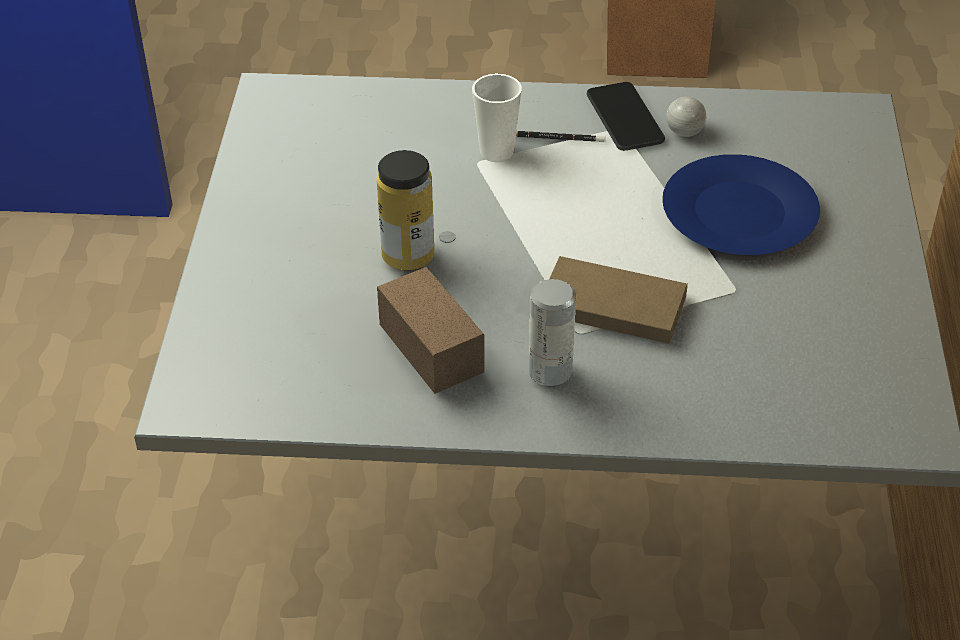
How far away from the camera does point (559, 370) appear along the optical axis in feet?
6.17

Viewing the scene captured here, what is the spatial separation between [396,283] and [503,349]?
6.10 inches

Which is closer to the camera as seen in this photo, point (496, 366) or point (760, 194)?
point (496, 366)

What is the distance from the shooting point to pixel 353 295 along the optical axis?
6.627 ft

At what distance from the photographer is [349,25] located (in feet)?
12.56

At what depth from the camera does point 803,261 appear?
206.1 centimetres

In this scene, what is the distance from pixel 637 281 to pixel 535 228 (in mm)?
182

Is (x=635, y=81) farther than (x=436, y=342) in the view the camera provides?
Yes

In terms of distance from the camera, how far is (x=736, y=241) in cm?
207.4

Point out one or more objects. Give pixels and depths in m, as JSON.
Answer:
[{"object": "cup", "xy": [496, 115], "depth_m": 2.144}, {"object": "box", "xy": [431, 329], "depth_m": 1.879}]

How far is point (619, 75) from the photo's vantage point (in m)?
3.67

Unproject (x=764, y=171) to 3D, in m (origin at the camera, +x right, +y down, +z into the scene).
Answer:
(0.391, -0.204, 2.173)

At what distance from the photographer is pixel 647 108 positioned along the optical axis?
2.29 metres

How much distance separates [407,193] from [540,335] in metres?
0.26

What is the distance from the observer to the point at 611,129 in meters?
2.25

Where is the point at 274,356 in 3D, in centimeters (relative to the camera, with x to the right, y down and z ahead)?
(-25.3, 4.5, 194.2)

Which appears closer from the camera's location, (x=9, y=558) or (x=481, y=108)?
(x=481, y=108)

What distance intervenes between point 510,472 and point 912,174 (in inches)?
47.65
